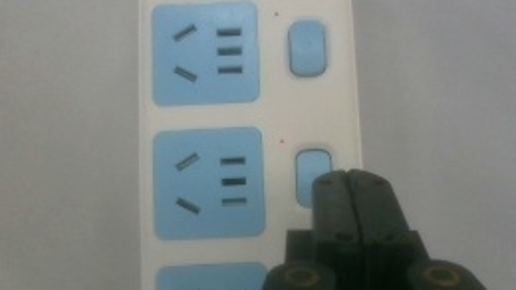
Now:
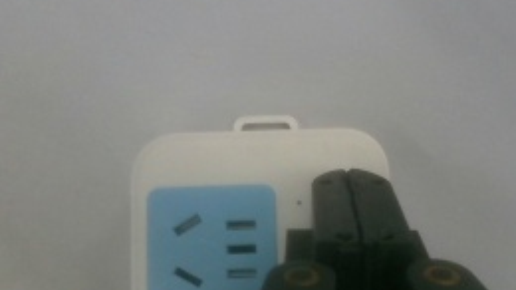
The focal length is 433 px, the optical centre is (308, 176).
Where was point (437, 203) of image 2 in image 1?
[401, 47]
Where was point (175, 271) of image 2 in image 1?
[175, 69]
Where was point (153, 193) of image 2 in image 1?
[156, 9]
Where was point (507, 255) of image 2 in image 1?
[463, 90]
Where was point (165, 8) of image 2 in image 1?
out of view
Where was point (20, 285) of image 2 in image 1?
[43, 119]
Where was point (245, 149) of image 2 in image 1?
out of view
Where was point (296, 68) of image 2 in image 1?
out of view
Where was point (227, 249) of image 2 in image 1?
[217, 52]
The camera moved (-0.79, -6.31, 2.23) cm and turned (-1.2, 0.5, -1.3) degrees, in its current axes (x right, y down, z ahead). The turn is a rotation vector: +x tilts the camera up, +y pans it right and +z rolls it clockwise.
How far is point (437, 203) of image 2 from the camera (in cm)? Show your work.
Same point in image 1: (401, 47)
Lens distortion: small
Corrected for the turn = (401, 47) rotated by (1.2, -0.5, 1.3) degrees = (401, 39)
Parallax in y = 39 - 203 = -164 px
Pixels from centre = 39 - 176 = -137 px
Depth = (focal length * move down - pixels from centre * move ahead) / parallax = (433 * (-6.31) - (-137) * 2.23) / (-164) = (-2732.23 - (-305.51)) / (-164) = -2426.72 / (-164) = 14.8 cm
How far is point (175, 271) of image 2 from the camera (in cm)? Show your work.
Same point in image 1: (175, 69)
Lens distortion: small
Corrected for the turn = (175, 69) rotated by (1.2, -0.5, 1.3) degrees = (173, 56)
Parallax in y = 56 - 271 = -215 px
Pixels from centre = 56 - 176 = -120 px
Depth = (focal length * move down - pixels from centre * move ahead) / parallax = (433 * (-6.31) - (-120) * 2.23) / (-215) = (-2732.23 - (-267.6)) / (-215) = -2464.63 / (-215) = 11.5 cm
